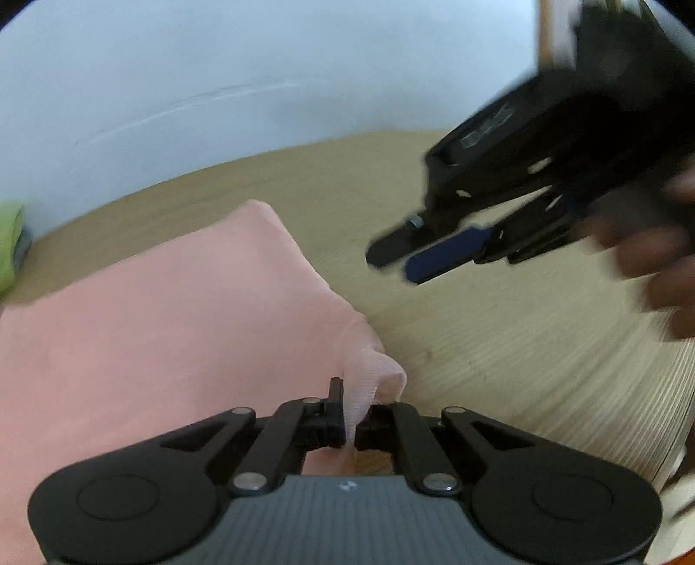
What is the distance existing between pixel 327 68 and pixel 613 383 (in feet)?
2.656

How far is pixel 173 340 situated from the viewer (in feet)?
0.757

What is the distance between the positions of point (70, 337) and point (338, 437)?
288mm

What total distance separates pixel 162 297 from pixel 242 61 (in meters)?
0.603

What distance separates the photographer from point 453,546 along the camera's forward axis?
0.039 m

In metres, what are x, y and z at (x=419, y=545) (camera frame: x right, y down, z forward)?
(0.012, 0.039, 0.040)

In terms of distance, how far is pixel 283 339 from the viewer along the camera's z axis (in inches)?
8.99

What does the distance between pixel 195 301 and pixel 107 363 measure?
0.096 metres

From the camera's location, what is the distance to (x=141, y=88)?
0.480 m

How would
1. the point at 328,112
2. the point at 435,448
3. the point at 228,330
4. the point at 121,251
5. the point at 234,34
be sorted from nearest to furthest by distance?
the point at 435,448, the point at 228,330, the point at 121,251, the point at 234,34, the point at 328,112

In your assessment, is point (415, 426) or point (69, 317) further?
point (69, 317)

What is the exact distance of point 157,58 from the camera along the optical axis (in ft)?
1.489

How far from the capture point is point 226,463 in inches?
2.70

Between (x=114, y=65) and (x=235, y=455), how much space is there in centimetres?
76.6

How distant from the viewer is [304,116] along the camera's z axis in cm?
69.3

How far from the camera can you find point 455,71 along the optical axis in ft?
2.442

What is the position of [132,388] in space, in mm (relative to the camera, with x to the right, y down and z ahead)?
(-157, 66, 201)

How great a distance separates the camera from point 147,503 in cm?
4.5

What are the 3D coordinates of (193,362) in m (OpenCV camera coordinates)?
(-0.109, 0.046, 0.217)

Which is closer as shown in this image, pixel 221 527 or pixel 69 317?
pixel 221 527

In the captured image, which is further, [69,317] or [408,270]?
[69,317]

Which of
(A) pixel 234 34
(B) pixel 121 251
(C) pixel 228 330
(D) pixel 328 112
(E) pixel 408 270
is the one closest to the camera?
(E) pixel 408 270

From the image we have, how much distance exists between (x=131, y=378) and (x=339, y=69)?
77.7 cm
